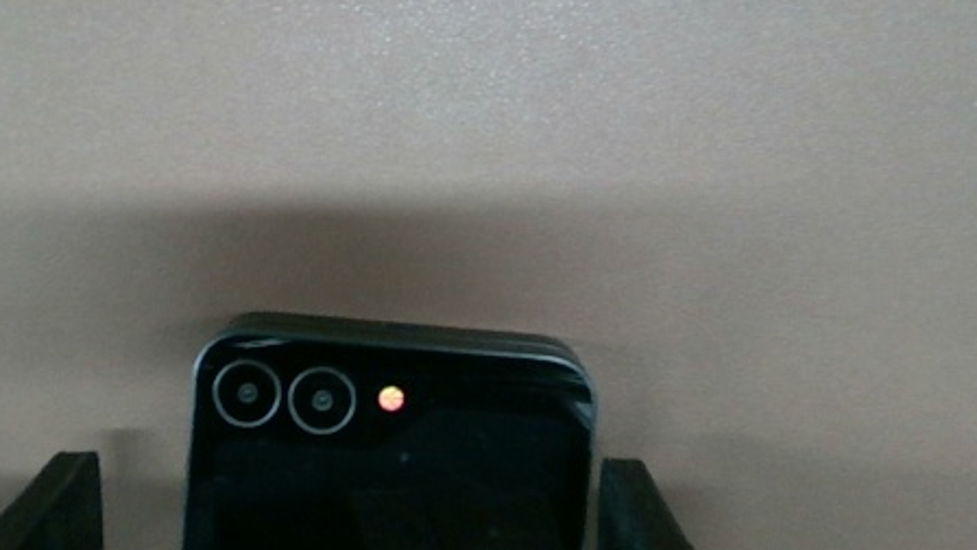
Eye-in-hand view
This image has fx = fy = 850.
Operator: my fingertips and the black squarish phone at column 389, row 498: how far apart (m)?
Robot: That's about 0.017 metres.
